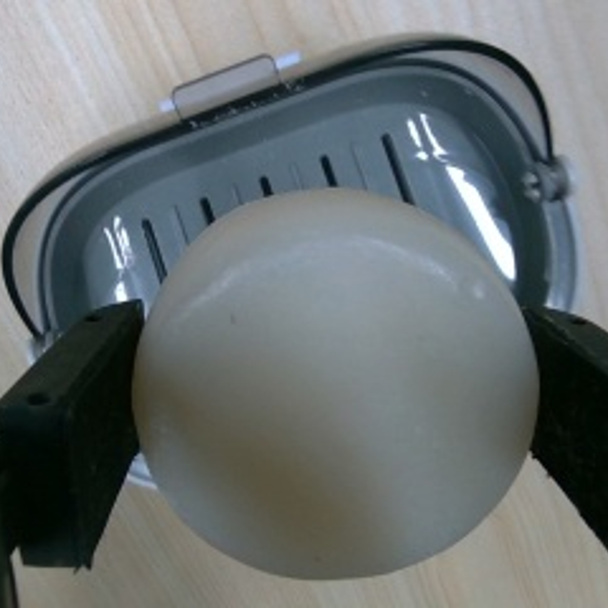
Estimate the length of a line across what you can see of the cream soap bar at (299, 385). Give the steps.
True size ~ 6.2 cm
Edge pixels: (135, 385), (538, 385)
Apparent size = 538 - 135 = 403 px
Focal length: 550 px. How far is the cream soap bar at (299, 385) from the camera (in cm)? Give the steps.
Distance = focal length * true size / apparent size = 550 * 6.2 / 403 = 8.5 cm
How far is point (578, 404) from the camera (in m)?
0.079
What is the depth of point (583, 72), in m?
0.162
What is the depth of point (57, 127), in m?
0.163
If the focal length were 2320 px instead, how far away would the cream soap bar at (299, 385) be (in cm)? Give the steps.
Distance = focal length * true size / apparent size = 2320 * 6.2 / 403 = 35.7 cm
